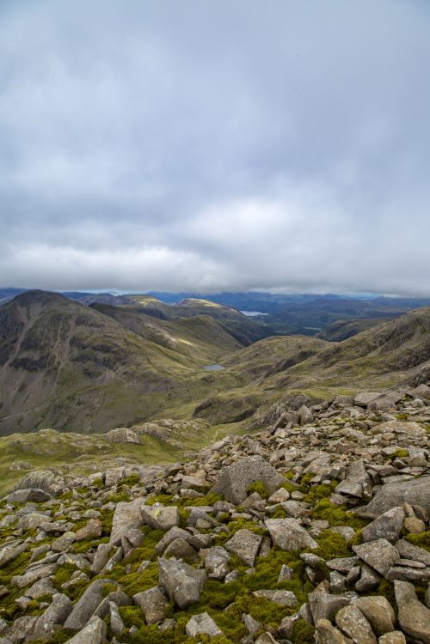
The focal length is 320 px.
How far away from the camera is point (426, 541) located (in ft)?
35.9

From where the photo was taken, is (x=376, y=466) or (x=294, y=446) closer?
(x=376, y=466)

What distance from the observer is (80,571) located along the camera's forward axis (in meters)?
15.2

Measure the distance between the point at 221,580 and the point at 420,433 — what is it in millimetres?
16776

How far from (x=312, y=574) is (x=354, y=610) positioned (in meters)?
2.56

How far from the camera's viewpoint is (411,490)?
44.9ft

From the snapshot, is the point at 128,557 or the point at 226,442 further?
the point at 226,442

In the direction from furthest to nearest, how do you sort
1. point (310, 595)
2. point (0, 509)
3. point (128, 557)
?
point (0, 509) > point (128, 557) > point (310, 595)

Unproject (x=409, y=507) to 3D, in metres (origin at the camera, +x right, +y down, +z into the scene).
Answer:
(7.53, 7.20, 12.46)

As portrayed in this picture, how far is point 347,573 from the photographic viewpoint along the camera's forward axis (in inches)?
415

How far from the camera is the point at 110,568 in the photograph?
14594mm

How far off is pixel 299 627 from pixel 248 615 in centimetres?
169

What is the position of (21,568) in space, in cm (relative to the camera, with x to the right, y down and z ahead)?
(-1017, 1293, 1691)

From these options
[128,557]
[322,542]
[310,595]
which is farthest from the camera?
[128,557]

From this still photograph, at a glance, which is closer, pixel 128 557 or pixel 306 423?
pixel 128 557

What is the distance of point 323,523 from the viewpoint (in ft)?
46.0

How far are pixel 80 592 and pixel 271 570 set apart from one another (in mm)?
8267

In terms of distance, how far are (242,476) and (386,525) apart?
902 centimetres

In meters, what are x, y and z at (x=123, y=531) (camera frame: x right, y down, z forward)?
(-4.85, 11.10, 17.08)

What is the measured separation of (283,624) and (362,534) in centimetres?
480

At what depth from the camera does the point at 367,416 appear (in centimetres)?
2823

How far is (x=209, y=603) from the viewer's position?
35.9 feet

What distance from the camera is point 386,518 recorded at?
12.2 metres
